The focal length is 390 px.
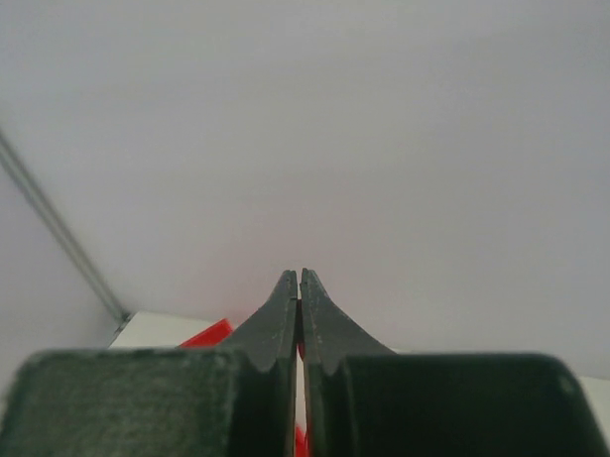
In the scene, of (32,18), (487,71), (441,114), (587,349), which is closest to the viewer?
(487,71)

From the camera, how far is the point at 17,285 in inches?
31.04

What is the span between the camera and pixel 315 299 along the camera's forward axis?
0.111 meters

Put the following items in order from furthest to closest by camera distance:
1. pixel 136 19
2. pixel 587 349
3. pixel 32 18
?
pixel 587 349 > pixel 32 18 > pixel 136 19

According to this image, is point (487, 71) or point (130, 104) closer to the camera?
point (487, 71)

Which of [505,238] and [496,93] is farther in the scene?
[505,238]

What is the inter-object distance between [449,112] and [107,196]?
64.2 cm

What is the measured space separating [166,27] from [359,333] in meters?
0.548

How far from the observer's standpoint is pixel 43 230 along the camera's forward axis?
2.736 feet

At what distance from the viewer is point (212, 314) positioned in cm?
90.7

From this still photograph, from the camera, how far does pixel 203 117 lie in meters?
0.576

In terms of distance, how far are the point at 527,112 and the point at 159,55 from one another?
1.570ft

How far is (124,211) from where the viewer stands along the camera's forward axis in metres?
0.773

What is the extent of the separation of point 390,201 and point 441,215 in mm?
75

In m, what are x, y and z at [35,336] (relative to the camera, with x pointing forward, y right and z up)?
(0.829, -0.588, -0.236)

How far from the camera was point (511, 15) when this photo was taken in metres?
0.389

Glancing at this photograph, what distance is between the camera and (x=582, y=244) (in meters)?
0.514

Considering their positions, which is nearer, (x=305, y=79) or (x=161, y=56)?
(x=305, y=79)

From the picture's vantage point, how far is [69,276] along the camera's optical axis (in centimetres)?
90.1

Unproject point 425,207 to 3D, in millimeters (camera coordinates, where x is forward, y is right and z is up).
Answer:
(555, 172, 30)

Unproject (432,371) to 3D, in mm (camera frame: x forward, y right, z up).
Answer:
(32, 11, -12)

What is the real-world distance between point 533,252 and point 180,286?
0.701m

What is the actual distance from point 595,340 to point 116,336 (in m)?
1.018
